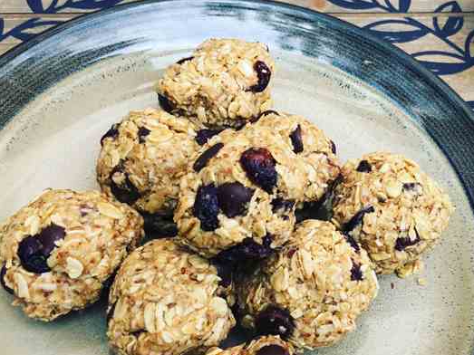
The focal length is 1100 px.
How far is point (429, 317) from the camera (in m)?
0.342
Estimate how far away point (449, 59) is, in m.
0.434
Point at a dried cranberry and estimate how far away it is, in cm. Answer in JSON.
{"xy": [260, 167], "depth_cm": 30.5}
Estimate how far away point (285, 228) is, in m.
0.311
